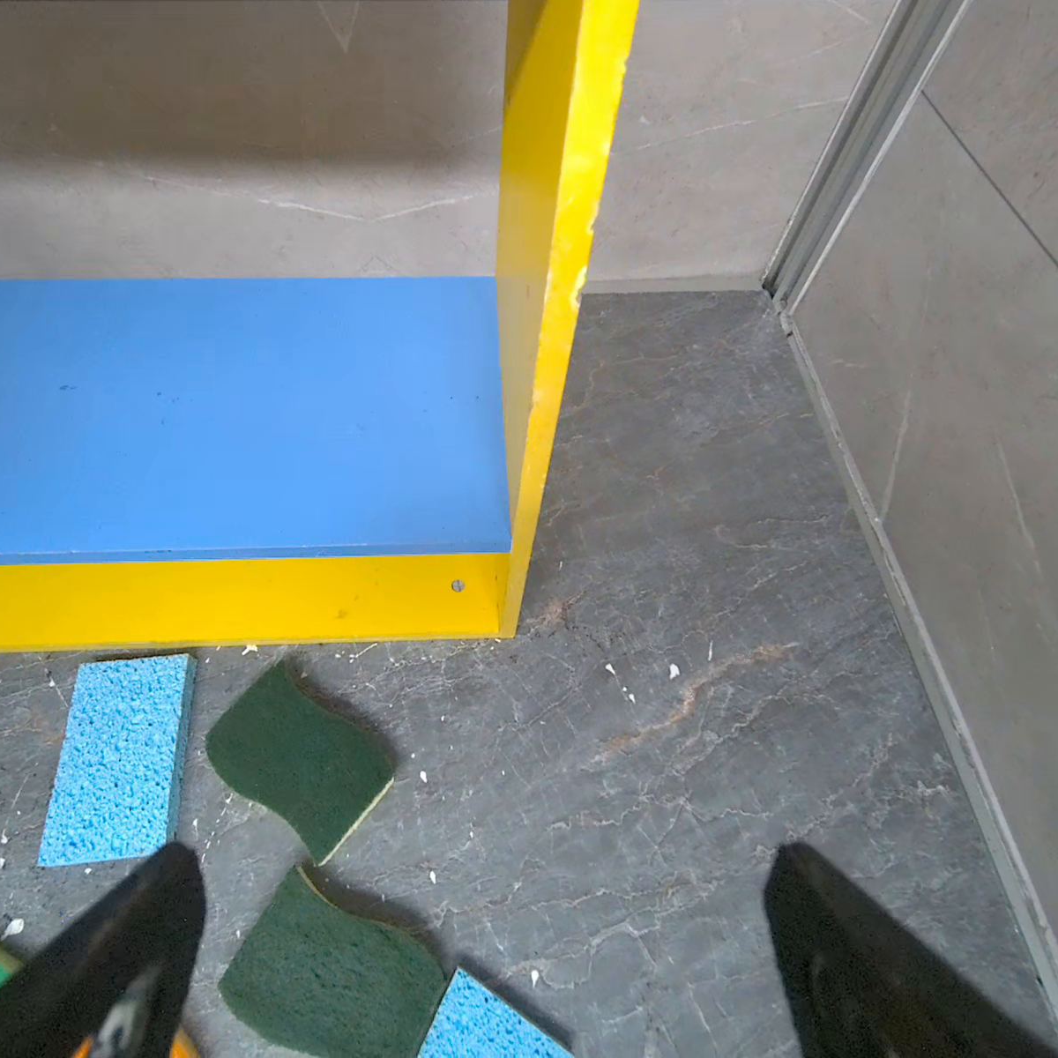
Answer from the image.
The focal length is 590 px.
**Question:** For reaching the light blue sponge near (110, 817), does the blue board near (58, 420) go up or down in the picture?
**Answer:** Down.

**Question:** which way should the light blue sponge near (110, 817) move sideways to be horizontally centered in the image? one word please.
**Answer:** Right.

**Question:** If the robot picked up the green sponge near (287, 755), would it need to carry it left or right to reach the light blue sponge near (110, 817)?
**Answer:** Left.

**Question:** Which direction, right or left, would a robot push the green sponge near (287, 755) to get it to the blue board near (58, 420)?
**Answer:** Left.

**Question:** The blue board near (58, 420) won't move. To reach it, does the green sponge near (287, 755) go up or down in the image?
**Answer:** Up.

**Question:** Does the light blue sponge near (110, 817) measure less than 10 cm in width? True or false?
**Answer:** True.

